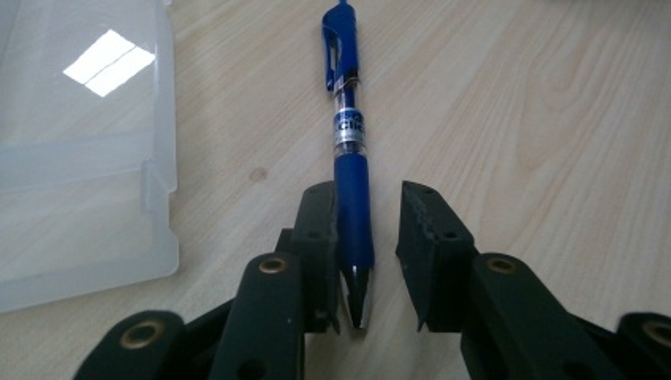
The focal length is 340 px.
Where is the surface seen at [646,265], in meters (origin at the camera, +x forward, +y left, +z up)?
(0.116, -0.106, -0.025)

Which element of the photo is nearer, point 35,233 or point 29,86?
point 35,233

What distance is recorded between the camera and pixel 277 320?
55 mm

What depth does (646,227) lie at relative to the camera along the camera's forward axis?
123 millimetres

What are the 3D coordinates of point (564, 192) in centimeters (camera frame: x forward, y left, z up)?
(12.9, -8.6, -0.1)

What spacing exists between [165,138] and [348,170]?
2.94 inches

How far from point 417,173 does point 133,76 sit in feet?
0.405

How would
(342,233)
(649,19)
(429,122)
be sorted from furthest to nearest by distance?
1. (649,19)
2. (429,122)
3. (342,233)

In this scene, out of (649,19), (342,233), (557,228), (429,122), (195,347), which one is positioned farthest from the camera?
(649,19)

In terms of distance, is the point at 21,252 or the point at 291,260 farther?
the point at 21,252

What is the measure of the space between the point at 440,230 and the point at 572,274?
70 millimetres

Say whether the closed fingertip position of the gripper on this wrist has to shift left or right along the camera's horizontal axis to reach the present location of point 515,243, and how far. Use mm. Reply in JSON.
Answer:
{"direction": "right", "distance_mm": 52}

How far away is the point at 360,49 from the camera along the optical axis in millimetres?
161

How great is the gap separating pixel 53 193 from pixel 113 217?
23mm

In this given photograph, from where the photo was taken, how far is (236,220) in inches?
4.51

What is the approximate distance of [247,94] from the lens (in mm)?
143

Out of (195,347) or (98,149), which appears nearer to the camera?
(195,347)

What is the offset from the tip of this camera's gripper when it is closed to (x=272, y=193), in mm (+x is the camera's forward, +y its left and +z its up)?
(7, 32, 6)

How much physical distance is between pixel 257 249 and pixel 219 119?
2.24 inches

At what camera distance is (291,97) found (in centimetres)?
14.4

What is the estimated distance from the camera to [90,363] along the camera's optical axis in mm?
49

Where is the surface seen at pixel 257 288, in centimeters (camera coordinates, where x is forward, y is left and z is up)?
(6.3, 1.4, -1.8)

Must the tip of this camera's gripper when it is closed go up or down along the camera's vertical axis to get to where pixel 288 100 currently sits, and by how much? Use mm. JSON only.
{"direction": "up", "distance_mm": 45}

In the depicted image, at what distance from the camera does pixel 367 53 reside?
0.161 metres

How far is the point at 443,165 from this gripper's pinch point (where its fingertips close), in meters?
0.040

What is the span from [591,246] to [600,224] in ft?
0.036

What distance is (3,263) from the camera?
0.103 metres
